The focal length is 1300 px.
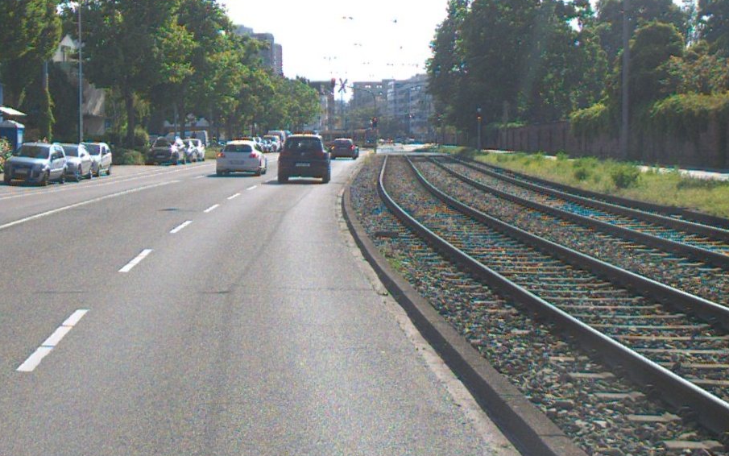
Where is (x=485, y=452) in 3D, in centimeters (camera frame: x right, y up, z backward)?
(58, -104, -653)

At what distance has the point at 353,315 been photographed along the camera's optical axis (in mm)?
11248

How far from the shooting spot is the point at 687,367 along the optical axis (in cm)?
918

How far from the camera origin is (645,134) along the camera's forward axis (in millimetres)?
59927

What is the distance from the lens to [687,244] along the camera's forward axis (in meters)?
19.5

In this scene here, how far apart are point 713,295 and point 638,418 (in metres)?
6.25

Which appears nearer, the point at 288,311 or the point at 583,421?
the point at 583,421

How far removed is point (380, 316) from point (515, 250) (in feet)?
25.9

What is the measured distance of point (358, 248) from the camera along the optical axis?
18.2 m

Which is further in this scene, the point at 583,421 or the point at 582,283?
the point at 582,283

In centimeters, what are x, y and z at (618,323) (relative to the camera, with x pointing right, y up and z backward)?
(212, -75, -1122)

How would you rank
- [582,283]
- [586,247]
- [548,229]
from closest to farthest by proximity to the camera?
1. [582,283]
2. [586,247]
3. [548,229]

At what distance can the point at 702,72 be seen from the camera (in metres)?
58.3

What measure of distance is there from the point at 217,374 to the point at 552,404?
2273 mm

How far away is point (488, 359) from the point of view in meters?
8.75

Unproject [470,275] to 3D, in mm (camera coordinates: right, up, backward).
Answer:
(1171, -501, -14738)

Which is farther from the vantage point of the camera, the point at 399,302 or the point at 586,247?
the point at 586,247

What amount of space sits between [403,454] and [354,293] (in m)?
6.40

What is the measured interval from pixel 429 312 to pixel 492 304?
4.10 ft

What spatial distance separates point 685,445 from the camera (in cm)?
672

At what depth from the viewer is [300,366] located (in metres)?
8.73

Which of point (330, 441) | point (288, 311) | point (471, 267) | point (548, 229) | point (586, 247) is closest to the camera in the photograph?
point (330, 441)

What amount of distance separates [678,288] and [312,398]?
6.05m
